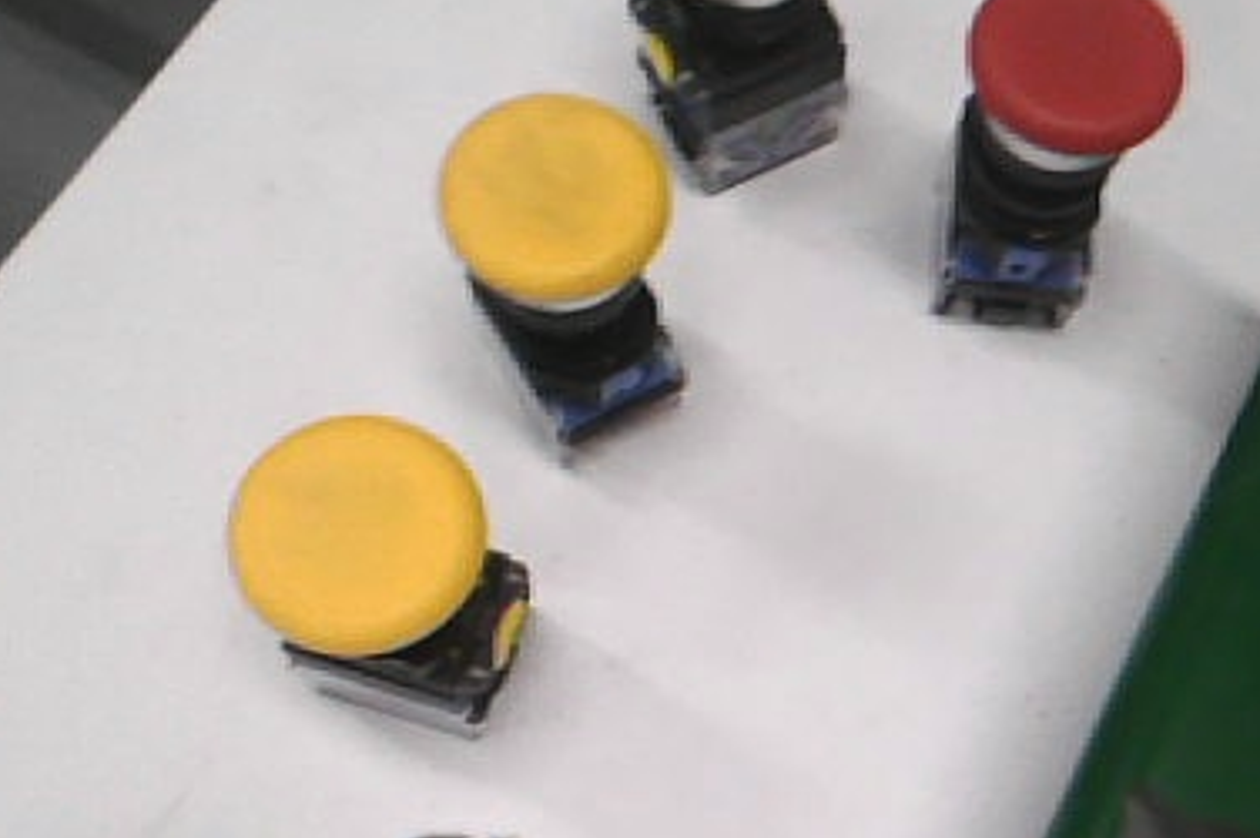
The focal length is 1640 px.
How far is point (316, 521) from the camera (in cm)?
24.9
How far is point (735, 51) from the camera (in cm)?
31.9
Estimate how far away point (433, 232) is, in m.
0.350
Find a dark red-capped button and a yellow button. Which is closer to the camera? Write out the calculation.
Dark red-capped button: at (1074, 51), depth ≈ 28.6 cm
Yellow button: at (360, 531), depth ≈ 24.9 cm
Comparison: 24.9 < 28.6
Closer: yellow button
